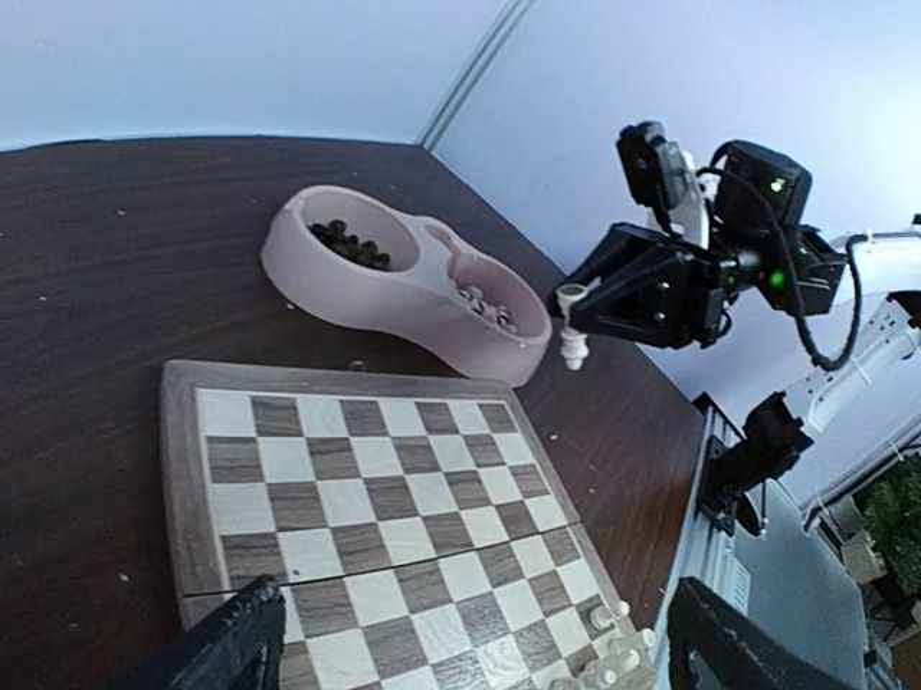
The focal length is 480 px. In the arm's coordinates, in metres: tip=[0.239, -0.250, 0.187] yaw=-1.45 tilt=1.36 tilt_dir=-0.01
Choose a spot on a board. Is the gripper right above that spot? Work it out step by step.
Board: at (405, 506)
Spot straight below the gripper: below the picture
Error right in the picture: about 0.039 m
Error up in the picture: about 0.127 m
Picture right, in the arm's axes = (cos(yaw), sin(yaw)) = (cos(-1.45), sin(-1.45)) = (0.121, -0.993)
Picture up, in the arm's axes = (-sin(yaw), cos(yaw)) = (0.993, 0.121)
Move = error right * picture right + error up * picture up = 0.039 * (0.121, -0.993) + 0.127 * (0.993, 0.121) = (0.131, -0.023) m
Goal = tip + move = (0.239, -0.250) + (0.131, -0.023) = (0.370, -0.273) m
Length of the move = sqrt(0.131^2 + (-0.023)^2) = 0.133 m
Lined up (within 0.02 m)? 0.133 >= 0.02, so no
